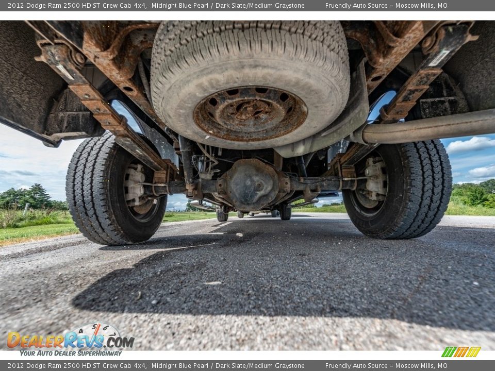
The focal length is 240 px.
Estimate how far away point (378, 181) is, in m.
1.562
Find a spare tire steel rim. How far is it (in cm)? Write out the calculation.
Location: (249, 113)
Edge pixels: (194, 116), (307, 111)
Size in the image = √((307 − 194)² + (116 − 111)²) = 113 px
Actual size ≈ 51.8 cm
Depth = focal length × actual size ÷ size in the image = 240 × 51.8 ÷ 113 = 110.0 cm
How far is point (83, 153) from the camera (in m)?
1.548
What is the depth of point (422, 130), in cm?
109.0
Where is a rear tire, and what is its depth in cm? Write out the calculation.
Location: (108, 195)
Edge pixels: (82, 143), (131, 243)
Size in the image = √((131 − 82)² + (243 − 143)²) = 111 px
Actual size ≈ 70.8 cm
Depth = focal length × actual size ÷ size in the image = 240 × 70.8 ÷ 111 = 153.1 cm
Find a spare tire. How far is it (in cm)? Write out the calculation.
Location: (250, 81)
Edge pixels: (151, 82), (349, 78)
Size in the image = √((349 − 151)² + (82 − 78)²) = 198 px
Actual size ≈ 68.9 cm
Depth = focal length × actual size ÷ size in the image = 240 × 68.9 ÷ 198 = 83.5 cm
